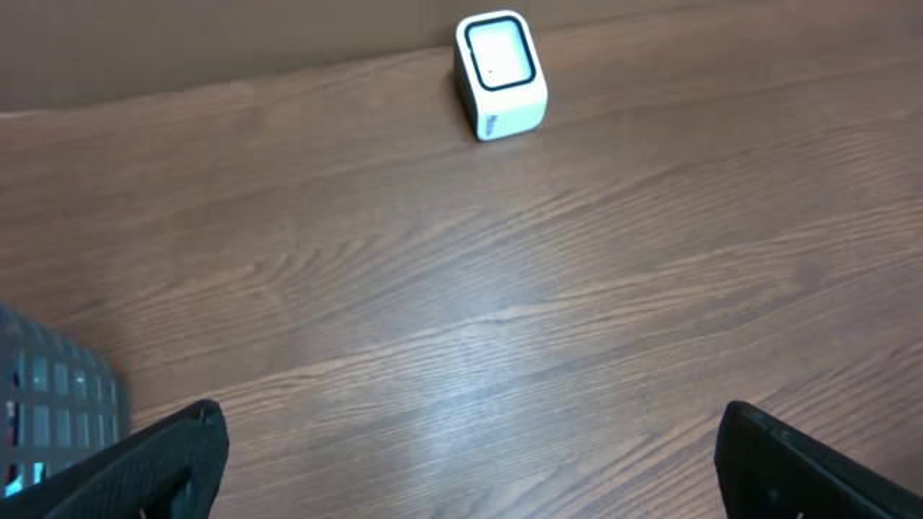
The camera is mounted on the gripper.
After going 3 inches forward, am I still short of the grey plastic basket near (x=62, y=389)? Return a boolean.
true
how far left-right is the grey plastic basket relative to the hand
It comes to 11.1 inches left.
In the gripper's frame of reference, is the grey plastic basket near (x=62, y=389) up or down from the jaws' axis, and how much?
You'd move 6.0 inches down.
